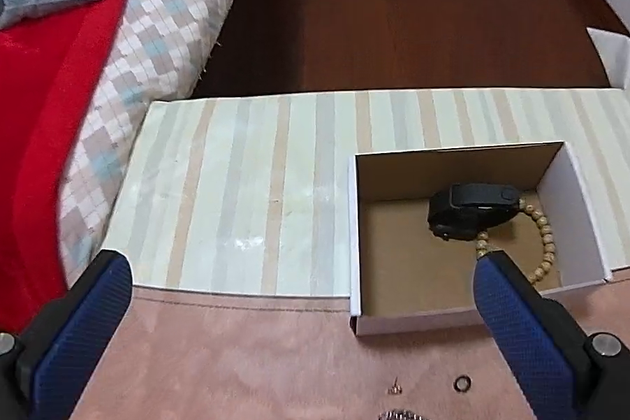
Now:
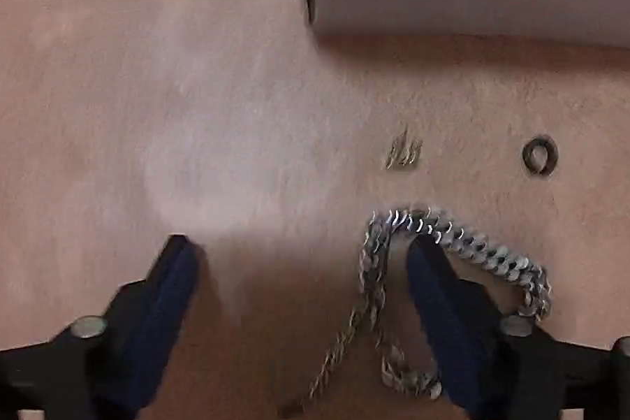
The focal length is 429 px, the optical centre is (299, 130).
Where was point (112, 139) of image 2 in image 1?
[263, 382]
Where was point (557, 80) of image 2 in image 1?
[476, 344]
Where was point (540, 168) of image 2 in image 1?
[462, 389]
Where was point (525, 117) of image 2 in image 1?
[456, 366]
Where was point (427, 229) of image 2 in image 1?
[405, 418]
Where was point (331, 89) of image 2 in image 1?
[363, 361]
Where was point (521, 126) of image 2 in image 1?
[454, 370]
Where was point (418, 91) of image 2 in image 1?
[403, 360]
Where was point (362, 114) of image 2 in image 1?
[377, 372]
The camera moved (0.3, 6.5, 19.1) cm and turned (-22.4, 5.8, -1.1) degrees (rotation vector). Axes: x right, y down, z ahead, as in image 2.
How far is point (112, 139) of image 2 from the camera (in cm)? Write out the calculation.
In image 1: (263, 382)
Lens distortion: too large to triangulate
Depth ≈ 13.9 cm
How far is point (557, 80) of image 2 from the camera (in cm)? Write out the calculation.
In image 1: (476, 344)
Lens distortion: too large to triangulate
Depth ≈ 14.4 cm
